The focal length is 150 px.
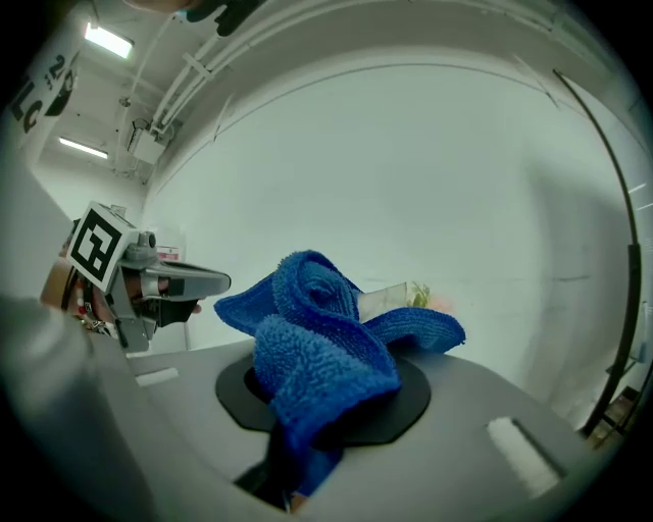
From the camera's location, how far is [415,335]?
7.2 cm

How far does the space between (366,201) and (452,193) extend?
27.2 cm

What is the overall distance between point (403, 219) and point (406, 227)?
0.087ft

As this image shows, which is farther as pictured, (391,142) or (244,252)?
(244,252)

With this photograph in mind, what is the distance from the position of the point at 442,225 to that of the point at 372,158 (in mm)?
322

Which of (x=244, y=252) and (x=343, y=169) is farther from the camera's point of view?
(x=244, y=252)

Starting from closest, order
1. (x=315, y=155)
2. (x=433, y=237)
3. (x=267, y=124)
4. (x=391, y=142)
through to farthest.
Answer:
(x=433, y=237) → (x=391, y=142) → (x=315, y=155) → (x=267, y=124)

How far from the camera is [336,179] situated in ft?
1.705

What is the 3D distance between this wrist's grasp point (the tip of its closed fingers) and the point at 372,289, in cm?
36.3

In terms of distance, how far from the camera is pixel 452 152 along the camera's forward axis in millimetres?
374

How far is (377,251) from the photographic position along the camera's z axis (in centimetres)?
44.6

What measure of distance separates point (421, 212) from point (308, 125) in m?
0.644

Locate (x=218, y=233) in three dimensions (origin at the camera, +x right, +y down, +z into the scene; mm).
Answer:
(-605, -116, 749)

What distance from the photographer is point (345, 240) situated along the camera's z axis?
485 mm

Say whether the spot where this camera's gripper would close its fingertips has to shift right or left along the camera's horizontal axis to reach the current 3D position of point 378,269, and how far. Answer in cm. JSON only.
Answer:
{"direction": "right", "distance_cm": 15.6}

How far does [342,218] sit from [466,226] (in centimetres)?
38.5

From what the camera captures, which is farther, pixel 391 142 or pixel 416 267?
pixel 391 142

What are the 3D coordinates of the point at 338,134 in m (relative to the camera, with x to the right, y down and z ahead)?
(0.045, -0.500, 0.539)

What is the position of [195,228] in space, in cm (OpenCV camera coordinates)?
(-93.7, -18.4, 88.6)

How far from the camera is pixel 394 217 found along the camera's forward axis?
1.429 ft

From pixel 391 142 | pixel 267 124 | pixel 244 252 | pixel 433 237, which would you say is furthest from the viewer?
pixel 267 124

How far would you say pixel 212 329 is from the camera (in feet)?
2.212

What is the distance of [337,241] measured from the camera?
494mm

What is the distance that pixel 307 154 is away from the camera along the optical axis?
0.582m

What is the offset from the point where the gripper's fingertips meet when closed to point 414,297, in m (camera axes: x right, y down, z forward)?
(0.214, 0.048, 0.222)

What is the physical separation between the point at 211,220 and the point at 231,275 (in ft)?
1.364

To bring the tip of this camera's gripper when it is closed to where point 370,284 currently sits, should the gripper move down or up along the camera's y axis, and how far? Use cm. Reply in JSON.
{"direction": "down", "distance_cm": 3.6}
